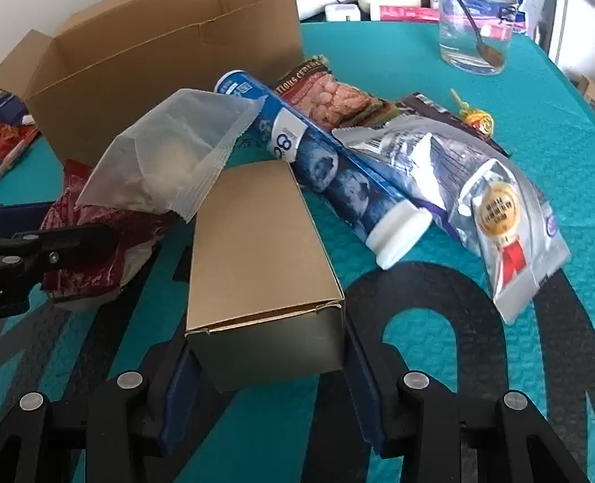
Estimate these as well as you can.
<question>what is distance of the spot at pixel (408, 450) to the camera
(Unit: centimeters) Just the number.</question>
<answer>6.5</answer>
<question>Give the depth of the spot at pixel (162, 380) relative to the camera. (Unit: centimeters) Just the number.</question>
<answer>7.8</answer>
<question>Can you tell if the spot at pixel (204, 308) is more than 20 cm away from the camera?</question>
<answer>no</answer>
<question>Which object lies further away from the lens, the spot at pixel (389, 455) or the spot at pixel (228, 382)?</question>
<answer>spot at pixel (228, 382)</answer>
